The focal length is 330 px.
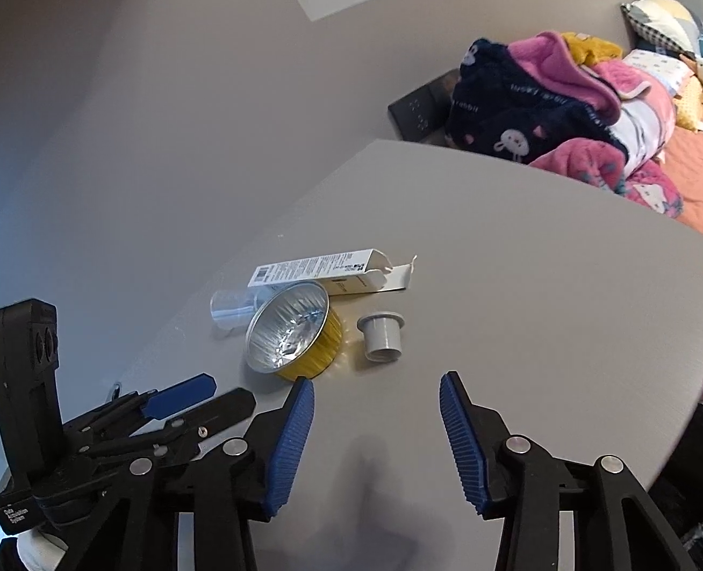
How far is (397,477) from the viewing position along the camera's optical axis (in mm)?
163

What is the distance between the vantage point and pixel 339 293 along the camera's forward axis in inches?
11.07

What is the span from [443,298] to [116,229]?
0.407 m

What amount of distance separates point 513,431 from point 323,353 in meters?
0.137

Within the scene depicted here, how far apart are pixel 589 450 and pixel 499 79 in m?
0.463

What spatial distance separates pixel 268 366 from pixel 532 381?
18.5 centimetres

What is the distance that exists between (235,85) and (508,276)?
0.391m

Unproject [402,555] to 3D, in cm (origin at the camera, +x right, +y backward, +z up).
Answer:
(2.4, -13.0, -14.4)

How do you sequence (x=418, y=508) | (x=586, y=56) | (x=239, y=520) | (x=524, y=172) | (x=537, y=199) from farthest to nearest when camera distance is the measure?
(x=586, y=56) > (x=524, y=172) > (x=537, y=199) > (x=418, y=508) > (x=239, y=520)

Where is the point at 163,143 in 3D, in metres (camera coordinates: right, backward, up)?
(-0.241, -0.341, 0.181)

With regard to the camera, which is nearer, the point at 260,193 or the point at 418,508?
the point at 418,508

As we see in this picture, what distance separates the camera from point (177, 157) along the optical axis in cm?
35.9

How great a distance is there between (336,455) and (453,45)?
0.636m

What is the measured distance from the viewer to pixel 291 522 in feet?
0.561

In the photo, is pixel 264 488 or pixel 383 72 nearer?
pixel 264 488

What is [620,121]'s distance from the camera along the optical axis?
36.0 centimetres

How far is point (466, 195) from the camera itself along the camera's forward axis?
0.293 m

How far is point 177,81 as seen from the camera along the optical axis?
0.312 metres

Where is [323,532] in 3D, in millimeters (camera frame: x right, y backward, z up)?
(-20, -158, -149)

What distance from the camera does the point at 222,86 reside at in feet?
1.131

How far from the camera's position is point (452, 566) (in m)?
0.115

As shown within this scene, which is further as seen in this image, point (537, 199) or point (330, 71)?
point (330, 71)

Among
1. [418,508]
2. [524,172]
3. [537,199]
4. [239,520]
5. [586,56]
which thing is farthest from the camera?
[586,56]
